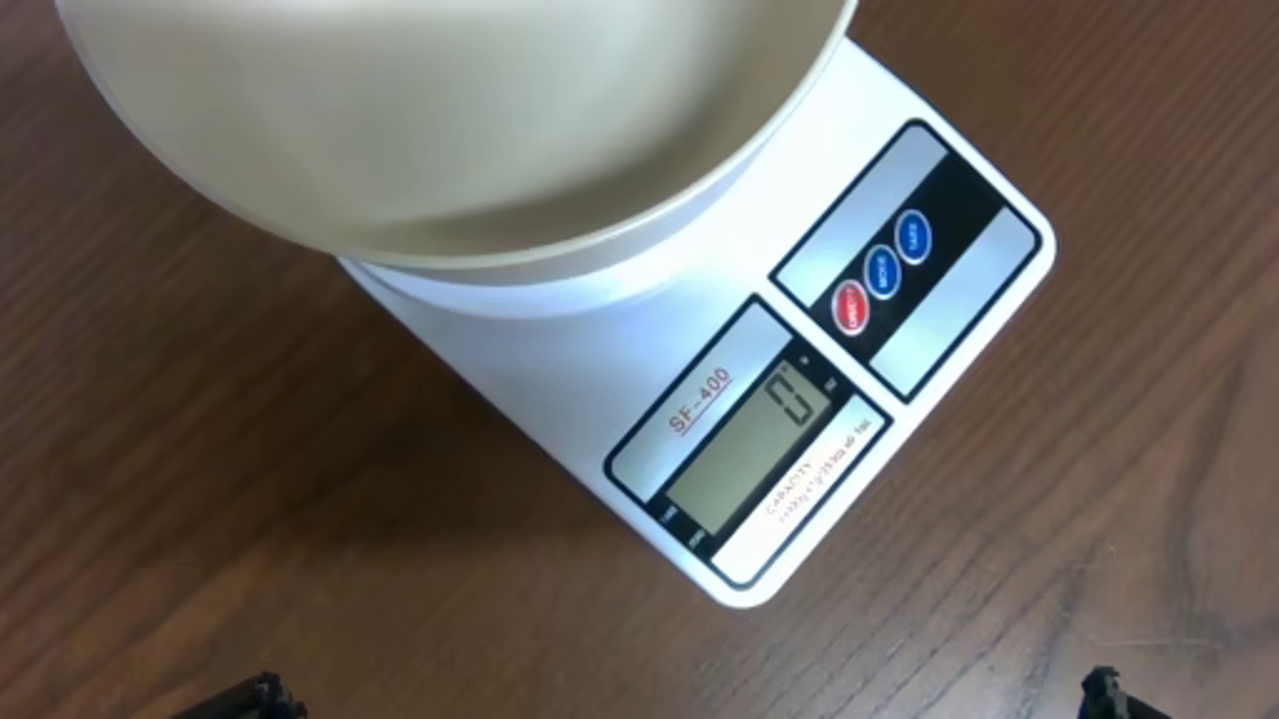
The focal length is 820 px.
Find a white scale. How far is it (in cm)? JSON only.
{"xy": [743, 363], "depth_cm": 23.5}
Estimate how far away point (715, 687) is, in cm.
24.4
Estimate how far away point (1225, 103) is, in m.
0.27
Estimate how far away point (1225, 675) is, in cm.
24.6
